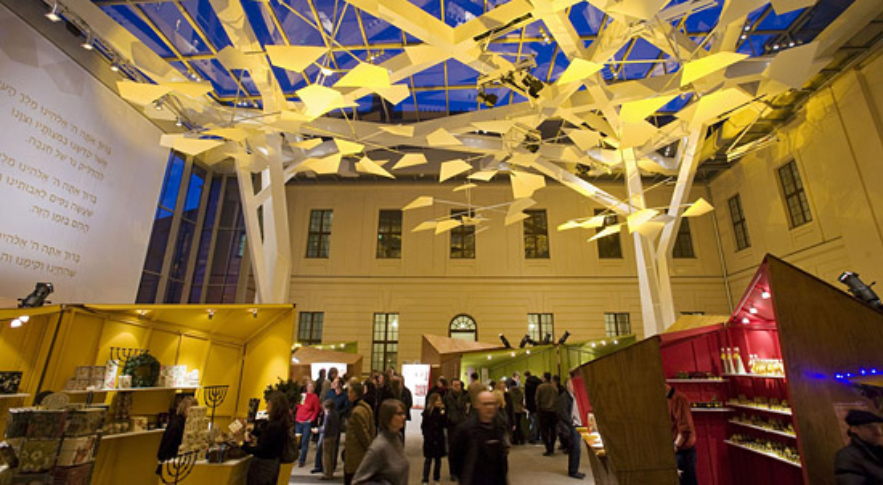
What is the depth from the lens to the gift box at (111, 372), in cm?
440.2
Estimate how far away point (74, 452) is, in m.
2.786
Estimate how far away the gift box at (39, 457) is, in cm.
262.9
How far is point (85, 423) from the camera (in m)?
2.859
